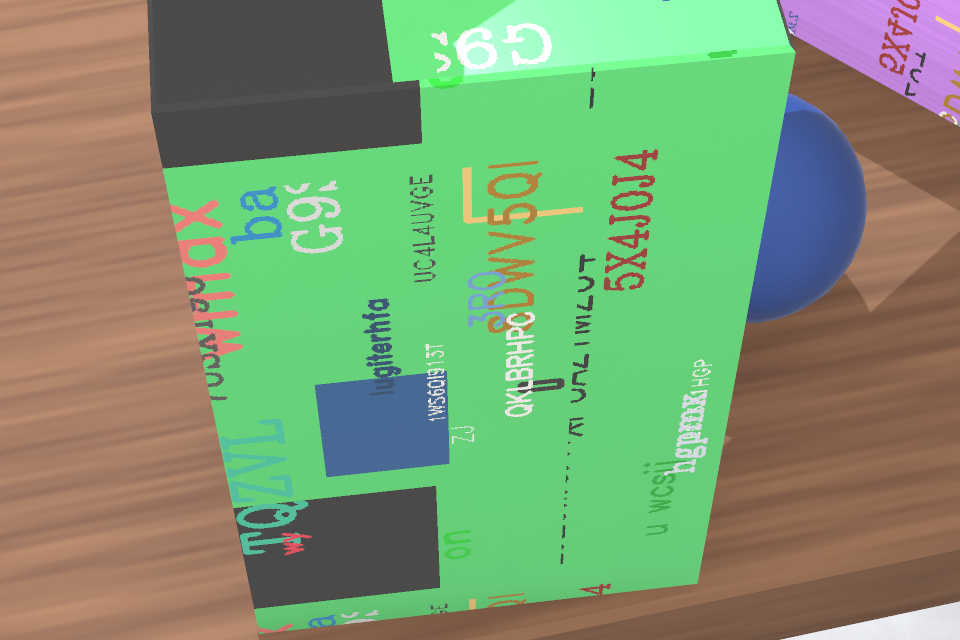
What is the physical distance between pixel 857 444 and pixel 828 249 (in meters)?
0.04

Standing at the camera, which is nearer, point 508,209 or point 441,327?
point 508,209

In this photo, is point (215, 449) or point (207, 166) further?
point (215, 449)

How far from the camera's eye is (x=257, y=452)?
34.5cm

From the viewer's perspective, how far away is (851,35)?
0.49m

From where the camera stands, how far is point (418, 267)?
1.010 ft

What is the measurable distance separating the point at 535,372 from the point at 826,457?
115mm

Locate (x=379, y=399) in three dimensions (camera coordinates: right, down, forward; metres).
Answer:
(-0.017, 0.014, 0.337)

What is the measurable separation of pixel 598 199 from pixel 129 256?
19.0cm

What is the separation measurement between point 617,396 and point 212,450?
11.9cm

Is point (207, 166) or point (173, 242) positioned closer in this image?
point (207, 166)

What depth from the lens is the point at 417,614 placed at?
40.3 cm

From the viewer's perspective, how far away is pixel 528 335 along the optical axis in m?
0.33

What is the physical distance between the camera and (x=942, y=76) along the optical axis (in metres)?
0.47

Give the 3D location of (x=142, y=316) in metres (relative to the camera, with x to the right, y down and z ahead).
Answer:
(-0.078, -0.001, 0.450)

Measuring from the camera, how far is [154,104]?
272mm

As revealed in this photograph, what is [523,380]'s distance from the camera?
33.8cm
